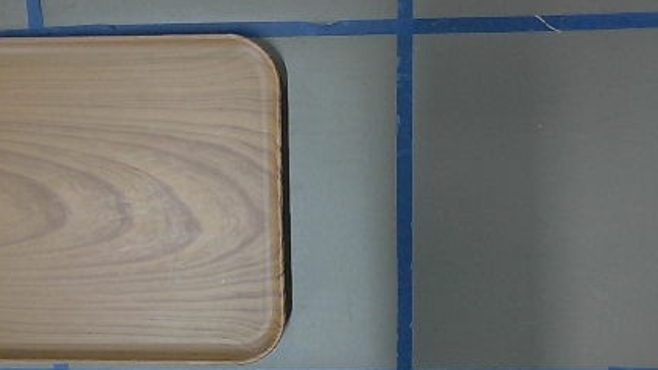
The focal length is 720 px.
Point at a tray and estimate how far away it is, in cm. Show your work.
Position in the image: (61, 195)
Opposite edges: (51, 39), (55, 360)
Apparent size = sqrt((55 - 51)**2 + (360 - 39)**2) = 321 px
True size ~ 22.4 cm
Depth = focal length * true size / apparent size = 720 * 22.4 / 321 = 50.2 cm
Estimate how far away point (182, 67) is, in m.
0.475
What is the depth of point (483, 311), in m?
0.492
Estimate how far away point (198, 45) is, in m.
0.473
